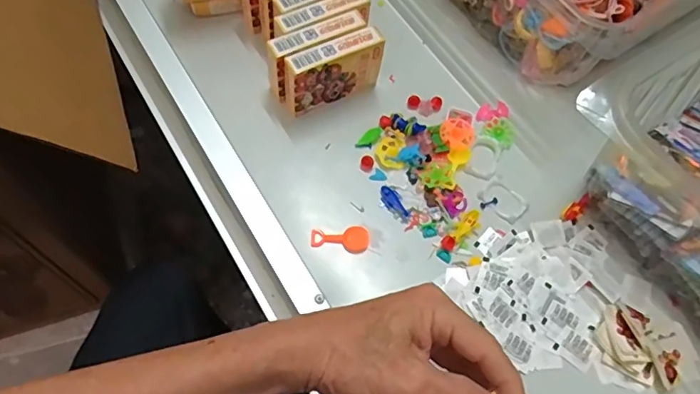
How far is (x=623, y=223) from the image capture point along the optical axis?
0.458m

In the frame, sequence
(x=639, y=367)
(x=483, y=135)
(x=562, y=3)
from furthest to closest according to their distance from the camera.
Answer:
(x=483, y=135)
(x=562, y=3)
(x=639, y=367)

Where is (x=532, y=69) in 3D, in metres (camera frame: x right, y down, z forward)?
(0.185, -0.129, 0.540)

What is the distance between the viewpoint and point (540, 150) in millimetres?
514

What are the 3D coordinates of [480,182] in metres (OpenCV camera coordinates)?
(0.121, -0.014, 0.494)

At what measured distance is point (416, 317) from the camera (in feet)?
1.018

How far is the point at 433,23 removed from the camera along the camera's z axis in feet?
1.934

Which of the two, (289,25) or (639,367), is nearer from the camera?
(639,367)

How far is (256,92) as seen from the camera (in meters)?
0.528

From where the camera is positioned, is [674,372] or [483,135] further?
[483,135]

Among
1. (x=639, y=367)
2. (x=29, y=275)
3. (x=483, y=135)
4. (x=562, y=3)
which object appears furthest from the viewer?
(x=29, y=275)

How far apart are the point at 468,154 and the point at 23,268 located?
0.509 meters

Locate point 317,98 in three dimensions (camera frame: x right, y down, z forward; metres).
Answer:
(-0.031, -0.094, 0.510)

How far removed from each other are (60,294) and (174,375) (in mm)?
506

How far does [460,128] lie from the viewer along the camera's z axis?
19.96 inches

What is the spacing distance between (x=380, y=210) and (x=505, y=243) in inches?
4.46

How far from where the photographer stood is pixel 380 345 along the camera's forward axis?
0.299 metres

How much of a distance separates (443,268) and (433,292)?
13.4 cm

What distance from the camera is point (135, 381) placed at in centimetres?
28.9

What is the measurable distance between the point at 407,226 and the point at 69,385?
286mm

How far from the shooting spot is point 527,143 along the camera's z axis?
1.700 feet

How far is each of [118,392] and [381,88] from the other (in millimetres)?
367

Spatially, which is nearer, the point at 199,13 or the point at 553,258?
the point at 553,258
